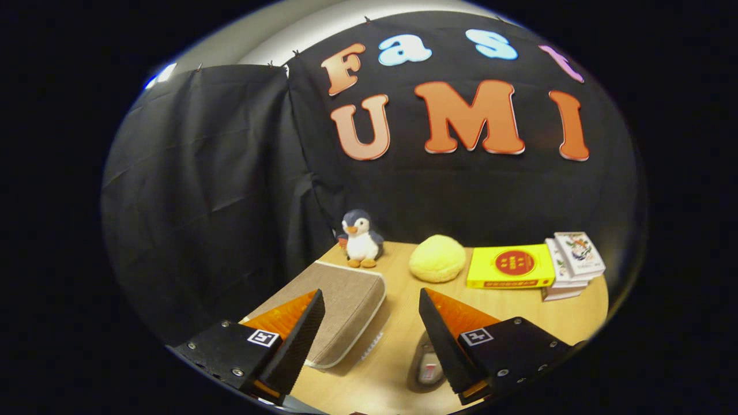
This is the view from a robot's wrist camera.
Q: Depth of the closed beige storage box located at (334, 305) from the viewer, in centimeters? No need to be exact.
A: Close to 31 cm.
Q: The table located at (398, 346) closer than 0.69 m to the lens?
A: Yep.
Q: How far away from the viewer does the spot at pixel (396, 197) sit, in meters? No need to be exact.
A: The camera is 0.84 m from the spot at pixel (396, 197).
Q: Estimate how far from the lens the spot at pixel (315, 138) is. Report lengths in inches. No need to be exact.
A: 37 in or so.
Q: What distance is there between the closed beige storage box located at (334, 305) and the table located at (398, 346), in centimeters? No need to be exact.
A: It's about 20 cm.
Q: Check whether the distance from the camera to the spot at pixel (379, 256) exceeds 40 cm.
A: Yep.
